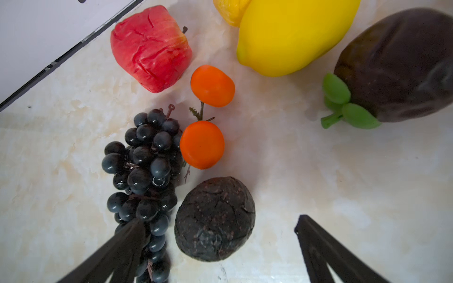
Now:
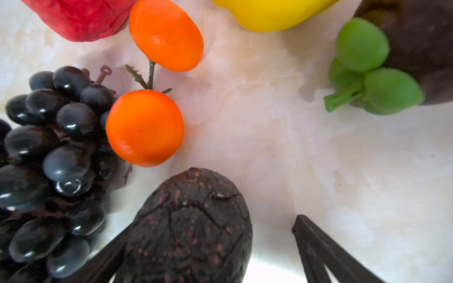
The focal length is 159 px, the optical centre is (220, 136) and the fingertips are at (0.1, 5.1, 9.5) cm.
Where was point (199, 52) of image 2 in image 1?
[232, 93]
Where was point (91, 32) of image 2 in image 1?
[165, 86]
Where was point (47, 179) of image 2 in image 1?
[152, 176]
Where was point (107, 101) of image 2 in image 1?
[176, 128]
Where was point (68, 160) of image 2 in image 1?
[161, 165]
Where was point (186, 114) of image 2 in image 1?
[225, 133]
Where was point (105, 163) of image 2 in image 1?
[174, 167]
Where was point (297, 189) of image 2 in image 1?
[308, 185]
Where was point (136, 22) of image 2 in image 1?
[194, 82]
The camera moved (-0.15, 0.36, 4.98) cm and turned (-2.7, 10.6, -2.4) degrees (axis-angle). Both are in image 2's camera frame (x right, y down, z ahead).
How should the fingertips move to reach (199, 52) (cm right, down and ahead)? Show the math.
In image 1: (232, 93)
Lens distortion: small
With the camera's turn undone = (232, 93) rotated by (2.7, -10.6, 2.4) degrees = (204, 85)
Shift in y = 85 - 52 = 33 px
Pixels from centre = 85 - 136 = -51 px
Depth = (focal length * move down - pixels from centre * move ahead) / shift = (159 * 0.36 - (-51) * 4.98) / 33 = (57.24 - (-253.98)) / 33 = 311.22 / 33 = 9.4 cm
Right of the camera ~ -1.2 cm
Down from the camera ~ -4.6 cm
From the fingertips = (right, down, depth) - fingertips = (-1.2, -4.6, 9.4) - (0.1, 5.1, 9.5) = (-1.3, -9.7, -0.1) cm
Between the fingers? no
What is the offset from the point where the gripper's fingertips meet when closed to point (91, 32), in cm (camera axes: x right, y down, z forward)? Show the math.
In image 1: (165, 86)
Lens distortion: small
With the camera's turn undone = (165, 86) rotated by (2.7, -10.6, 2.4) degrees = (131, 70)
Shift in x = 131 - 91 = 40 px
Pixels from centre = 131 - 220 = -89 px
Depth = (focal length * move right - pixels from centre * move ahead) / shift = (159 * (-0.15) - (-89) * 4.98) / 40 = (-23.85 - (-443.22)) / 40 = 419.37 / 40 = 10.5 cm
Right of the camera ~ -8.6 cm
Down from the camera ~ -6.4 cm
From the fingertips = (right, down, depth) - fingertips = (-8.6, -6.4, 10.5) - (0.1, 5.1, 9.5) = (-8.7, -11.5, 1.0) cm
Between the fingers? no
